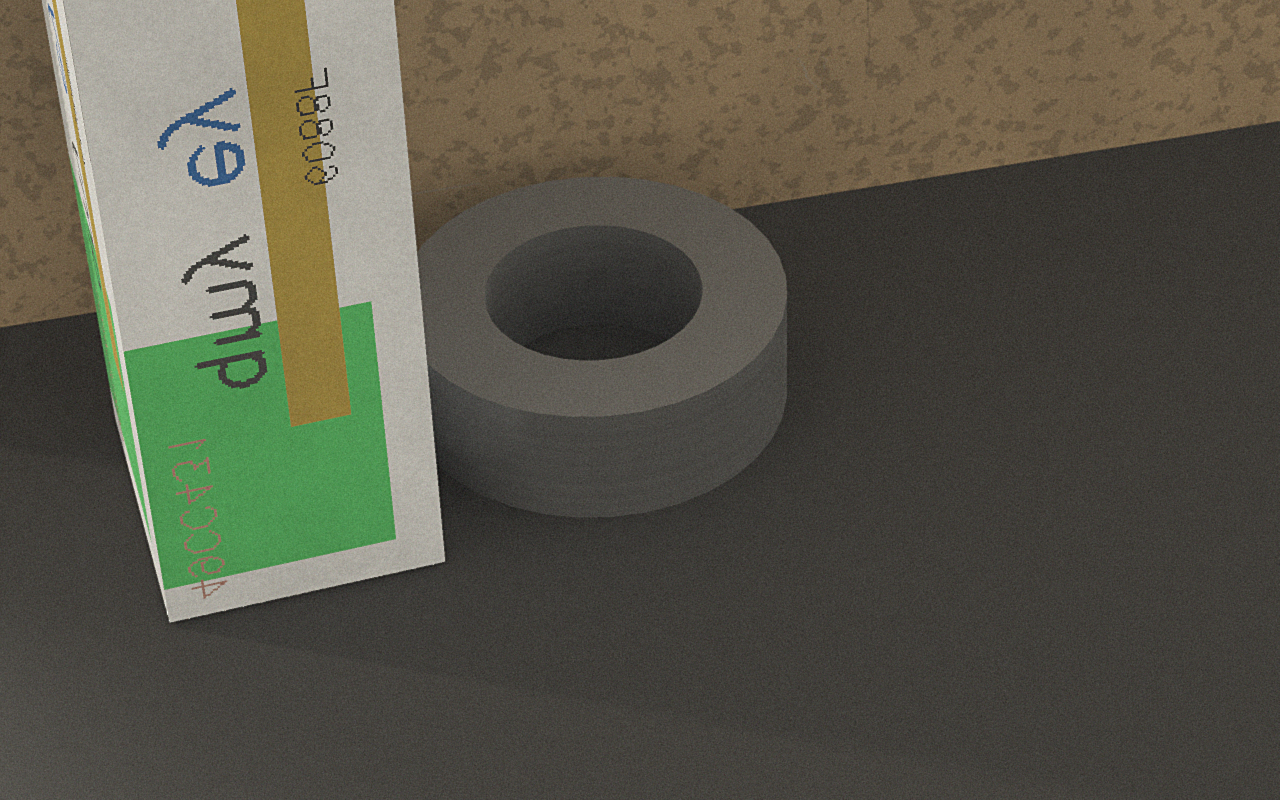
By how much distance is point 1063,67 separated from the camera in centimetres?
50.6

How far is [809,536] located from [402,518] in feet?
0.190

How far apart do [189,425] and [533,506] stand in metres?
0.059

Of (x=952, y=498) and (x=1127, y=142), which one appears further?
(x=1127, y=142)

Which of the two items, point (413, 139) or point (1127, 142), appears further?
point (1127, 142)

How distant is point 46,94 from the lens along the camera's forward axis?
46.6 cm

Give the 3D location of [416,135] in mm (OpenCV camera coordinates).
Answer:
(-34, -41, 485)

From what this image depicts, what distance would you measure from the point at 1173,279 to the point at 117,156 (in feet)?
0.592

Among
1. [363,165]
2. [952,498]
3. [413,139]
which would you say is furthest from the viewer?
[413,139]

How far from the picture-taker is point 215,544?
43.1 cm

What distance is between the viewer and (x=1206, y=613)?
435 mm

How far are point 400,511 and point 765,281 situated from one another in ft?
0.217

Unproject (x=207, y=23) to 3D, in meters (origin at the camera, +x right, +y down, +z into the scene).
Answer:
(-0.052, -0.045, 0.380)

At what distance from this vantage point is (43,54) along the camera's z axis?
0.461 meters

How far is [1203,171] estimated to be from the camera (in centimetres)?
51.3

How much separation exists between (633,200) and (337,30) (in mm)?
101

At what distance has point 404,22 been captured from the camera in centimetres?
47.2

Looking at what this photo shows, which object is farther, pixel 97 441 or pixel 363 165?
pixel 97 441

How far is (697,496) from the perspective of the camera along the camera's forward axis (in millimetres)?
456

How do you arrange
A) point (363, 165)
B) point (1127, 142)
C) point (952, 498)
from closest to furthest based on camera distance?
1. point (363, 165)
2. point (952, 498)
3. point (1127, 142)

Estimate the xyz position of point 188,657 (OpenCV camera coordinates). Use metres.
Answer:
(-0.062, 0.035, 0.434)

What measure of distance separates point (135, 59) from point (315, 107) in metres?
0.024

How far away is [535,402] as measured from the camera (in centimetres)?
44.3
